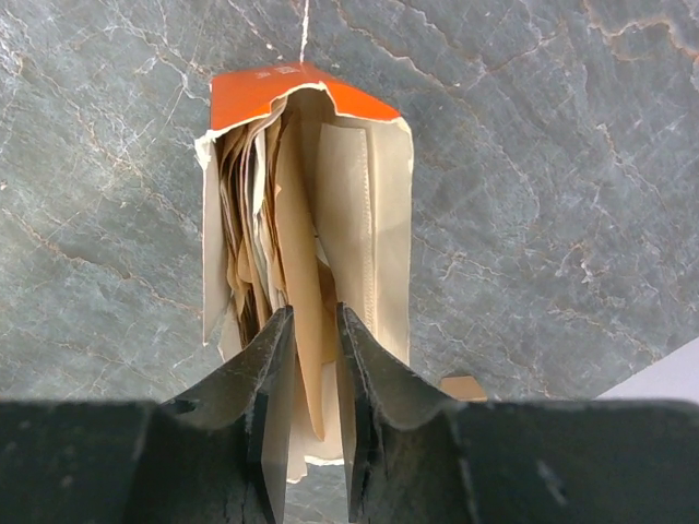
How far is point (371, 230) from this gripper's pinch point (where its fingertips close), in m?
0.03

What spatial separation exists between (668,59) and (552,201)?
0.332 ft

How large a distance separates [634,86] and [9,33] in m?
0.33

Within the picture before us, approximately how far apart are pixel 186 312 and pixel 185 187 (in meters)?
0.08

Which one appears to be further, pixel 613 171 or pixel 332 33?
pixel 613 171

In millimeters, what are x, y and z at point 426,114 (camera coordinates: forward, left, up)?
(265, -42, 82)

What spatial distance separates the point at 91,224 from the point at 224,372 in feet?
0.64

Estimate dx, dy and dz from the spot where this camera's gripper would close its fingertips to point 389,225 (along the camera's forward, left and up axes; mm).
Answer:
(2, -23, 29)

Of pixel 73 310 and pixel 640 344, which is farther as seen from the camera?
pixel 640 344

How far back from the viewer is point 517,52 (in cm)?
26.3

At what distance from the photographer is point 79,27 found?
8.12 inches

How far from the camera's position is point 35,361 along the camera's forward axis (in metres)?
0.27

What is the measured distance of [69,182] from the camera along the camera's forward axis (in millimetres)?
234

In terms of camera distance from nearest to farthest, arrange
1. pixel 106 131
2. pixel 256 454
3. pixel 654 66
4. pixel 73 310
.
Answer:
pixel 256 454
pixel 106 131
pixel 73 310
pixel 654 66

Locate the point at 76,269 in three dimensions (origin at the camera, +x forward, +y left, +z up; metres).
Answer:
(0.254, 0.153, -0.004)

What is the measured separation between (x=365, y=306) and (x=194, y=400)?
9.2 cm

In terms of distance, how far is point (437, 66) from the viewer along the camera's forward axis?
255 millimetres

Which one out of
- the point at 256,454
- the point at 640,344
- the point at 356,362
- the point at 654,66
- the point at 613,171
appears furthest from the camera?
the point at 640,344

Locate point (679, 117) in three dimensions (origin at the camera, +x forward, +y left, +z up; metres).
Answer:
(0.308, -0.207, 0.091)

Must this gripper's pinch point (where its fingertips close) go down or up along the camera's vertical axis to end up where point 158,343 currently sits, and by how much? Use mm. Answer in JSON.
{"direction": "down", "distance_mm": 34}

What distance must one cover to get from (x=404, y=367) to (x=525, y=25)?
234mm

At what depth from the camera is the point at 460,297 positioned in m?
0.33

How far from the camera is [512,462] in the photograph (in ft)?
0.11

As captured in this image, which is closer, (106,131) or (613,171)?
(106,131)

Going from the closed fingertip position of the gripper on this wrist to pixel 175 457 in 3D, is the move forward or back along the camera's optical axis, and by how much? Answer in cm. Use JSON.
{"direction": "back", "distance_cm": 10.8}

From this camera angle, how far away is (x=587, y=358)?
15.28 inches

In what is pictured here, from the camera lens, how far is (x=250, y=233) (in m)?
0.15
